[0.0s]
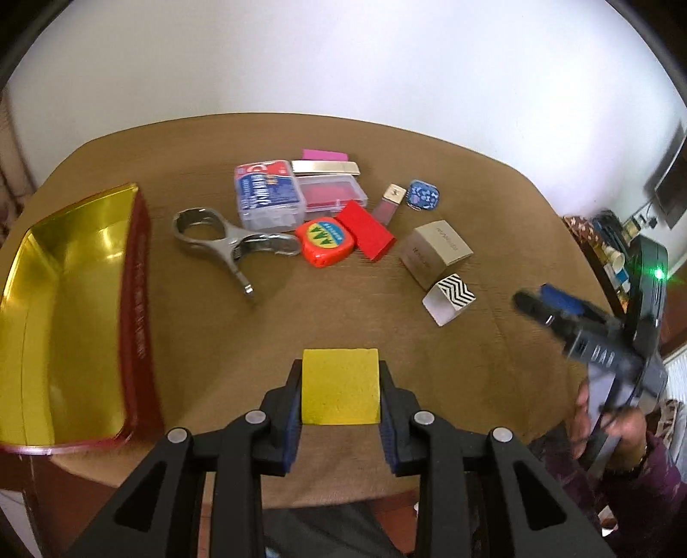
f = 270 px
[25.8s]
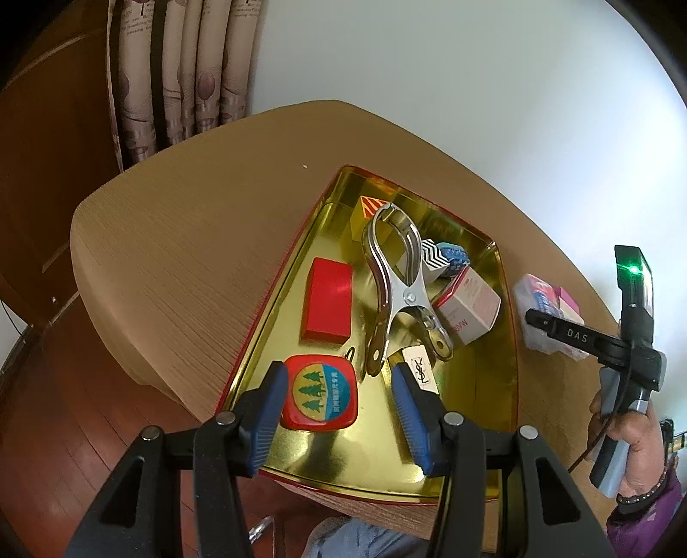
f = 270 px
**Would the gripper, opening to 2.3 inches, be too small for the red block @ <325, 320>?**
no

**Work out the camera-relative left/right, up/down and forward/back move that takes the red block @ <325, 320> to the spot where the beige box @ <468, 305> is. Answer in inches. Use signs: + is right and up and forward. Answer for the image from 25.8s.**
(4.2, 0.4, 0.2)

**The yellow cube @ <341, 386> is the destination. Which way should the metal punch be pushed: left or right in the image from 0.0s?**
right

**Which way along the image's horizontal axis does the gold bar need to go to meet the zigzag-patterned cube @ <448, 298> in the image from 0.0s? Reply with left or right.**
right

